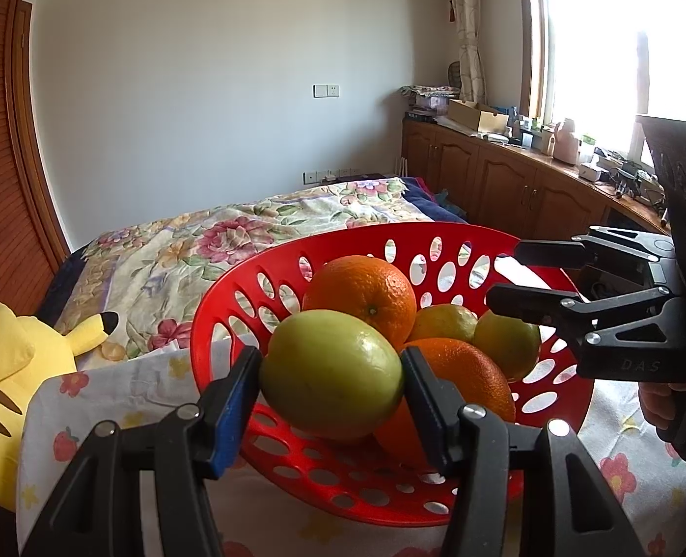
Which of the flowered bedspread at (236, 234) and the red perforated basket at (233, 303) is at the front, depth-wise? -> red perforated basket
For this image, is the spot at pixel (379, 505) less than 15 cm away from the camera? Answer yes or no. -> yes
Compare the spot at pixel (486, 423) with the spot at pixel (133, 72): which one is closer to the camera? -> spot at pixel (486, 423)
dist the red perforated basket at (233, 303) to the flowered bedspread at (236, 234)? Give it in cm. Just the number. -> 85
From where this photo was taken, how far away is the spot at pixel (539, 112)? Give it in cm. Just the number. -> 136
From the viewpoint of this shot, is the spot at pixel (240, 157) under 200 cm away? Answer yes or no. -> yes
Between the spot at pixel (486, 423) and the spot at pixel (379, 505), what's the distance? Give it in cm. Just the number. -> 7
